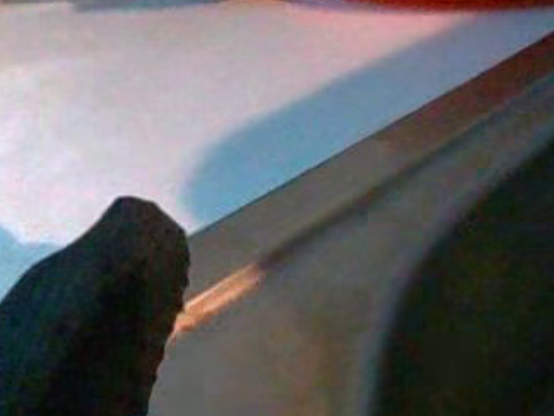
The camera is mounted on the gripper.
Input: Compute the depth of point <161, 334> in camera coordinates.
(A) 95 millimeters
(B) 136 millimeters
Output: (A)
Input: Which of these two is further from the camera: point <353, 283>, point <310, 192>?
(A) point <310, 192>
(B) point <353, 283>
Output: (A)
Input: Looking at this photo, is point <175, 177> or point <527, 43> farther from where the picture was taken?
(A) point <527, 43>
(B) point <175, 177>
Output: (A)
Input: distance from camera to point <91, 196>?
(A) 335 millimeters
(B) 194 millimeters
Output: (B)
Input: Need depth of point <108, 175> from the camera.
(A) 397 millimeters
(B) 201 millimeters
(C) 52 millimeters
(D) 102 millimeters
Output: (B)
Input: For the log: distance between point <161, 334> and point <108, 175>?
(A) 196 millimeters
(B) 114 millimeters
Output: (B)
Input: how far point <527, 43> from point <353, 283>
(A) 90 millimeters
(B) 135 millimeters
(C) 201 millimeters
Output: (B)
Input: How far is it from point <91, 196> over to point <310, 192>?
(A) 60 millimeters
(B) 7 millimeters
(C) 14 millimeters
(D) 29 millimeters
Output: (A)
